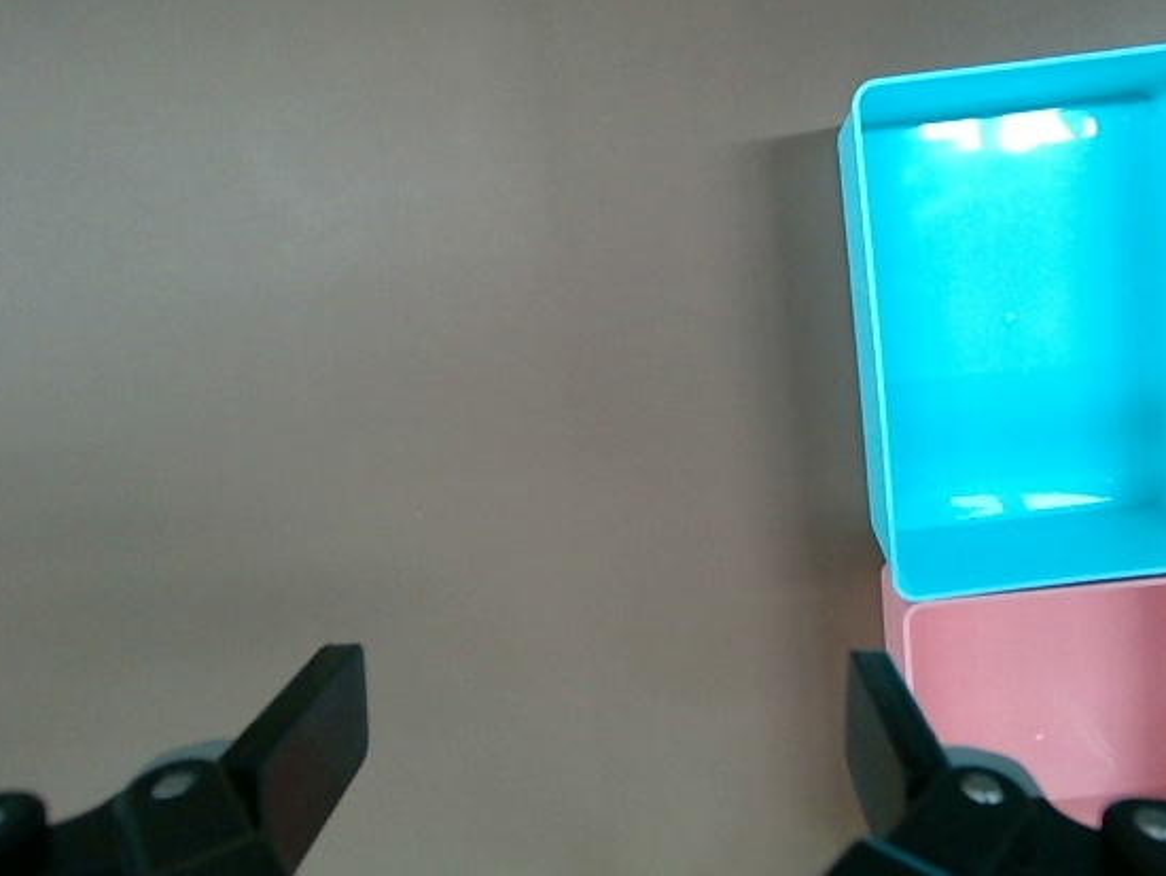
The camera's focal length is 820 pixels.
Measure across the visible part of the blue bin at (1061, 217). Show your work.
True span ~ 31.2 cm
Opposite edges: (1048, 59), (1093, 579)
Span in pixels = sqrt((1093 - 1048)**2 + (579 - 59)**2) = 522 px
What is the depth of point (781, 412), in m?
0.59
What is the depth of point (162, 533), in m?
0.61
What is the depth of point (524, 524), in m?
0.60
